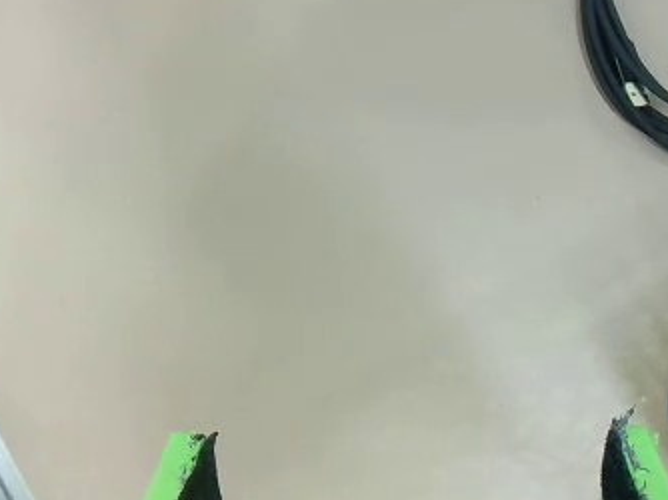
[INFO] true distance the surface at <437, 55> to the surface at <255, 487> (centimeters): 23
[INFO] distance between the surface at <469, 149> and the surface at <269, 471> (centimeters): 18
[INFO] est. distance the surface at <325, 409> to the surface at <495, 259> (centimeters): 11
